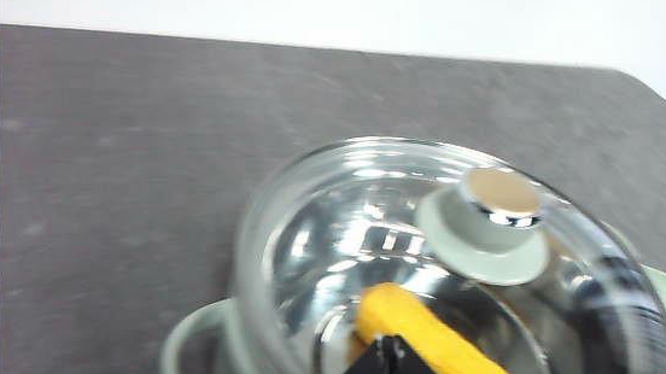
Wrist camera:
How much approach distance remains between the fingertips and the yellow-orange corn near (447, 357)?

Roughly 162 millimeters.

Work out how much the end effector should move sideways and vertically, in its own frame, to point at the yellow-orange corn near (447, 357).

You'd move 34 millimeters right and 103 millimeters down.

